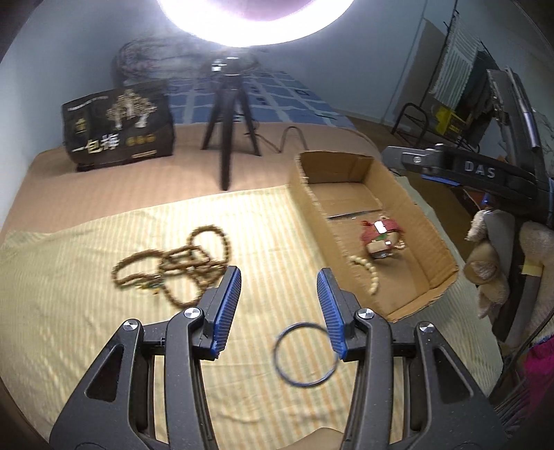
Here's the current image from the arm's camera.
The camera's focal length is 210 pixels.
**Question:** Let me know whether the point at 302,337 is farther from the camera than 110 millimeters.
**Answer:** Yes.

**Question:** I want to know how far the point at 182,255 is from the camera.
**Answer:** 23.3 centimeters from the camera.

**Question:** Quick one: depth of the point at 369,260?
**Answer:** 26.9 centimeters.

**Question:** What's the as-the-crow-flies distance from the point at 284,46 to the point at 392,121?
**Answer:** ~136.3 centimeters

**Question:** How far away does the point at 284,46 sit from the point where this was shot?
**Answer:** The point at 284,46 sits about 115.5 centimeters away.

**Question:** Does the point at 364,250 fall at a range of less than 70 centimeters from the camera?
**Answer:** Yes.

